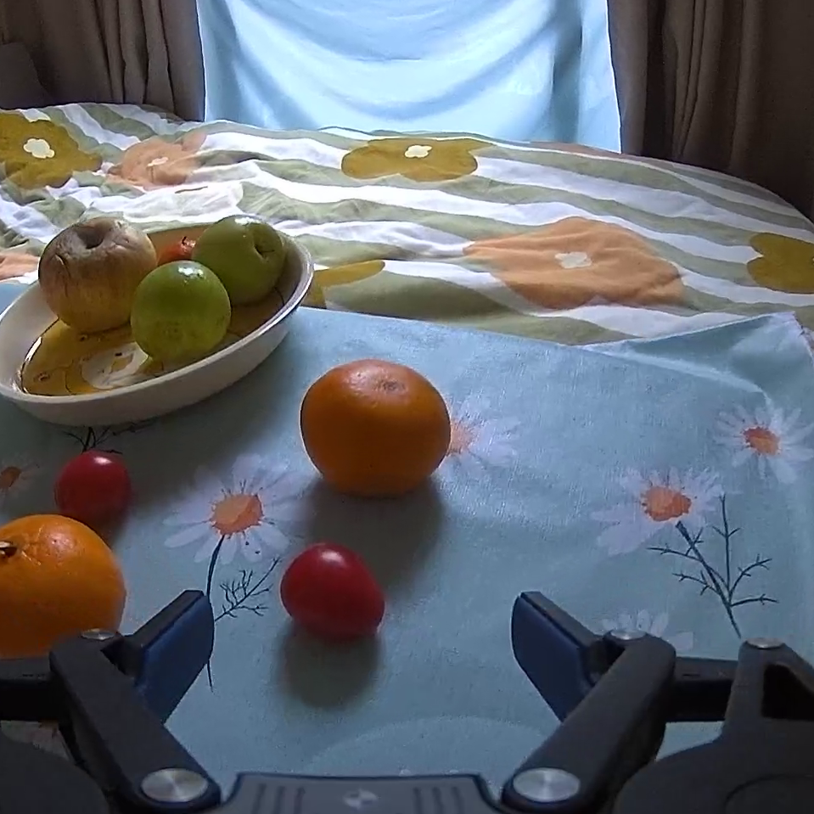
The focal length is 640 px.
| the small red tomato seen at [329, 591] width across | 3.0 cm |
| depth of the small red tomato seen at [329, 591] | 19.7 cm |
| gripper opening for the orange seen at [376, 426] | 5.7 cm |
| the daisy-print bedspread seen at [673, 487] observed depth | 24.2 cm |
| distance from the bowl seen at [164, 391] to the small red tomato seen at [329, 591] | 12.8 cm |
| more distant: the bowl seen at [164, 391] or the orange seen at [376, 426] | the bowl |
